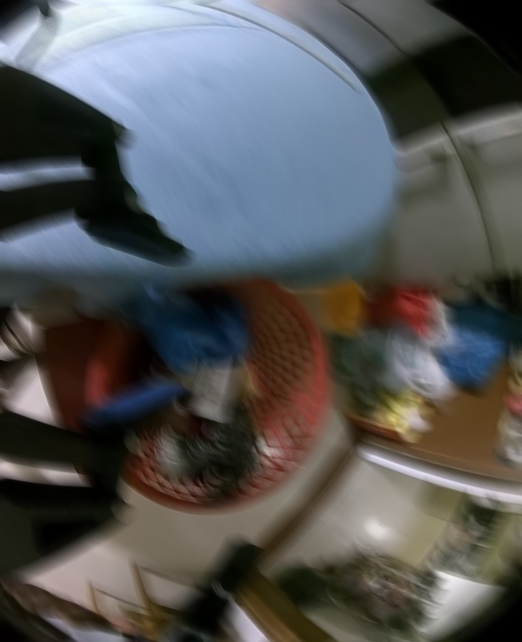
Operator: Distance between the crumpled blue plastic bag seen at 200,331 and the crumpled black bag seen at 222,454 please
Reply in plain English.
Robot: It's about 5.5in.
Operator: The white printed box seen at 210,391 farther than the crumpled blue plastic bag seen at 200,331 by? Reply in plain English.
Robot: Depth difference is 2.8in.
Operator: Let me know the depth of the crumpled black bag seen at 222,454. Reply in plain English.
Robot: Close to 9.2in.
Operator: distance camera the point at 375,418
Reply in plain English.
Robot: I'd estimate 37.5in.
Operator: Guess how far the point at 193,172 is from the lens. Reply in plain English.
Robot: About 5.9in.
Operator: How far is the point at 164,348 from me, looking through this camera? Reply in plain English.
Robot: That's 7.2in.
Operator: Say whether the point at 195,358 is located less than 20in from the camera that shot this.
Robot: yep
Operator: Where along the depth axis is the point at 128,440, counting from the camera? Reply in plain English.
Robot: It's roughly 2.7in from the lens.
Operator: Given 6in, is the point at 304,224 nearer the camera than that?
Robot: nope
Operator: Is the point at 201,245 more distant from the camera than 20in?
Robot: nope
